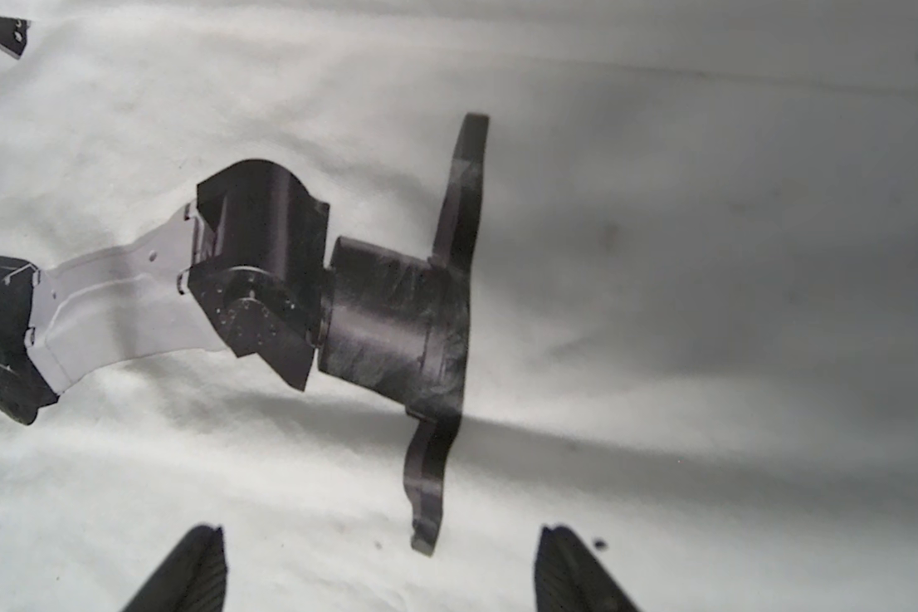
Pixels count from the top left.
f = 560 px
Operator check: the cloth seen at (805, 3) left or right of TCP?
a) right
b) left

a

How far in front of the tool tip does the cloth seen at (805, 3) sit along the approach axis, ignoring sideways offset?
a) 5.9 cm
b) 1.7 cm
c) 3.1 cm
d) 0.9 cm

a

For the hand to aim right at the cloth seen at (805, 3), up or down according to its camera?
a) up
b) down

a

